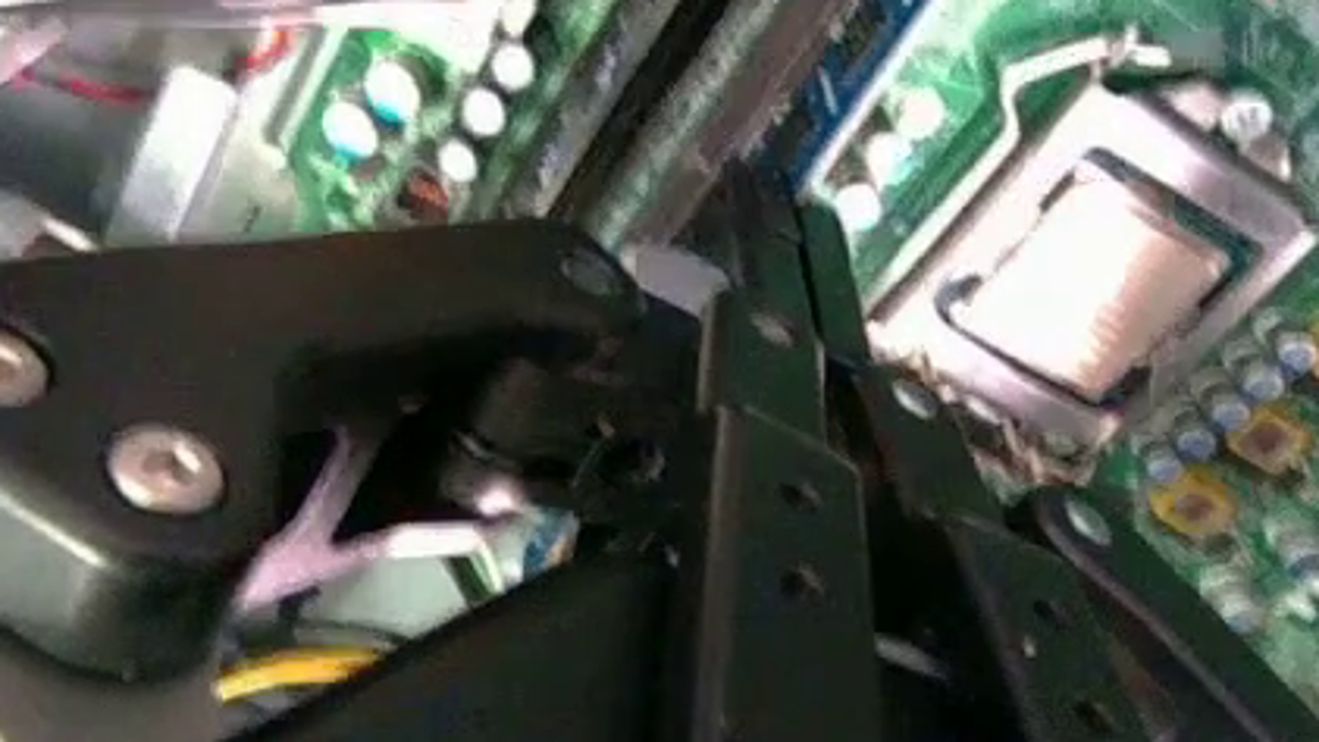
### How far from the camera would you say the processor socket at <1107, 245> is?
19.0 cm

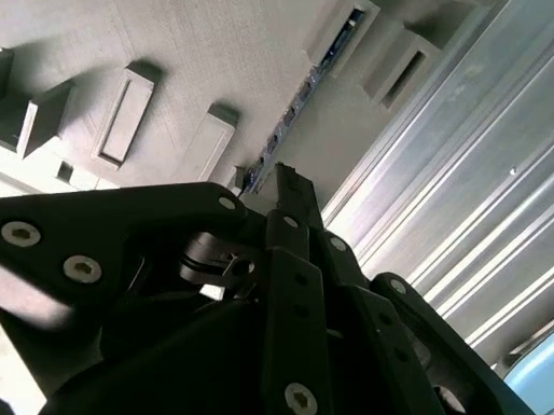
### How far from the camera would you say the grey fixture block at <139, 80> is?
21.7 cm

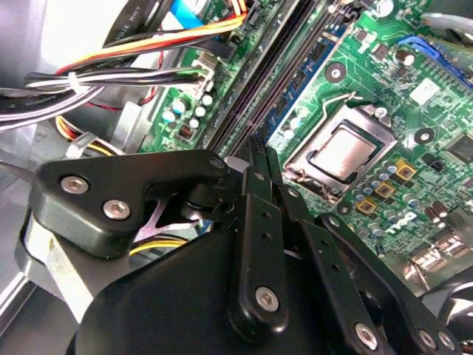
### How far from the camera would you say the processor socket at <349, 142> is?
18.8 cm

